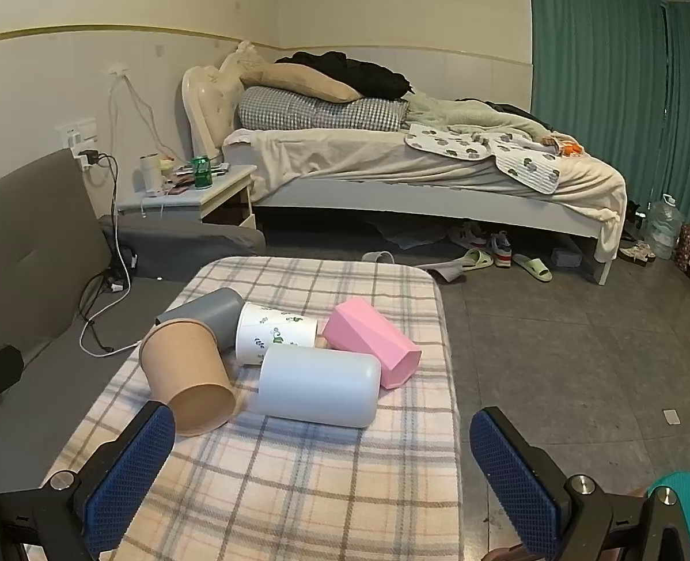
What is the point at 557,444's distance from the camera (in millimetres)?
788

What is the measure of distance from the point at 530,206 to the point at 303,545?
1.556 meters

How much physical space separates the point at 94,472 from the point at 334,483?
246 mm

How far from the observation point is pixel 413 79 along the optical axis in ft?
8.215

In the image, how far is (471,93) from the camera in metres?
2.480

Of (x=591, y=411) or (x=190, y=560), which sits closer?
(x=190, y=560)

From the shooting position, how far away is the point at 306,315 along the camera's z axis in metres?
0.475

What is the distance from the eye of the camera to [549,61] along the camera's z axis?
2.200 metres

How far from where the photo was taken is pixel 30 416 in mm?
477

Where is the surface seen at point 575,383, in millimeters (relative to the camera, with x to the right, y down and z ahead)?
(786, 330, 983)

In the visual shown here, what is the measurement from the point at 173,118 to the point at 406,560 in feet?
5.632

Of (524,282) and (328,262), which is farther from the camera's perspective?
(524,282)

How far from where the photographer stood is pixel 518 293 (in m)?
1.446

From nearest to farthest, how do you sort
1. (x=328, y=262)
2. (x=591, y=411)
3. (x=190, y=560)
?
(x=190, y=560) < (x=328, y=262) < (x=591, y=411)

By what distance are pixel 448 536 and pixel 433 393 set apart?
0.518 ft

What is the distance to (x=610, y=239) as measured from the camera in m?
1.352

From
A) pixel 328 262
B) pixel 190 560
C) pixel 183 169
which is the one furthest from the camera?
pixel 183 169

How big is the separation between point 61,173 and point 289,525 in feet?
3.399

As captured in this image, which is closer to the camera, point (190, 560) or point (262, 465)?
point (190, 560)

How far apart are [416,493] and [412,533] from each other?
0.123ft

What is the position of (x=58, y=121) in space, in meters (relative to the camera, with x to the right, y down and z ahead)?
(-0.881, -0.523, 0.758)

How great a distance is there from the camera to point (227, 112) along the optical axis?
1581mm

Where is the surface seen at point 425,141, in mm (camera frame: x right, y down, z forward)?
(356, -608, 1443)
